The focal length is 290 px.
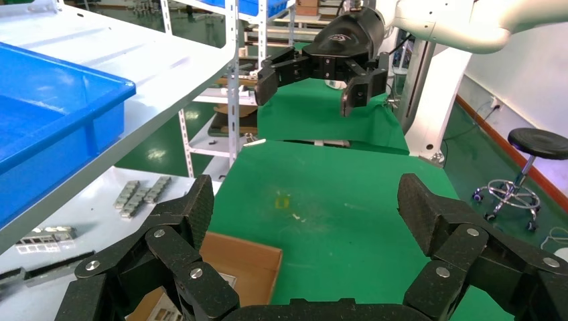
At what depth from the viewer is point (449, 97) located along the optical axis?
172.4 cm

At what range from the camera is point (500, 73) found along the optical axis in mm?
2823

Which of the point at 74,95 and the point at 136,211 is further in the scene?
the point at 136,211

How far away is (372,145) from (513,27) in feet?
2.960

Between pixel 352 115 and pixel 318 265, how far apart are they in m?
0.929

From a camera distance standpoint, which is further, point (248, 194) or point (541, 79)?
point (541, 79)

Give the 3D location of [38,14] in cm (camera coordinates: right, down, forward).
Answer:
(-52.8, -32.2, 62.1)

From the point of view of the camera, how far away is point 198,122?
9.054ft

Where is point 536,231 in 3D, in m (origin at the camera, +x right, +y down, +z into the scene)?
(1.640, 0.438, 1.884)

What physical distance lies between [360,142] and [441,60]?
2.454ft

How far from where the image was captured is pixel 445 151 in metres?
2.628

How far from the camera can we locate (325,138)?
1.412 metres

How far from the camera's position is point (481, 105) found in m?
3.033

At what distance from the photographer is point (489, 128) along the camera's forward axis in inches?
112.84

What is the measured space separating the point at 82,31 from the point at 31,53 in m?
0.312

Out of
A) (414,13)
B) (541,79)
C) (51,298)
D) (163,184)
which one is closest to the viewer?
(414,13)

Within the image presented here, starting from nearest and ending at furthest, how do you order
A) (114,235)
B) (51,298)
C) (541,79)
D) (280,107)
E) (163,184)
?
1. (51,298)
2. (114,235)
3. (163,184)
4. (280,107)
5. (541,79)

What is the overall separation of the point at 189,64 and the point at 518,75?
122.92 inches

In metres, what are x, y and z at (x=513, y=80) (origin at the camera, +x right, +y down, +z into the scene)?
(2.106, -0.771, 2.659)

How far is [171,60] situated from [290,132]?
861 millimetres

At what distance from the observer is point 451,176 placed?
2314 mm

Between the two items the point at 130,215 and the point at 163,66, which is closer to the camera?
the point at 163,66

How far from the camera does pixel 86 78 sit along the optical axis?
0.359 m
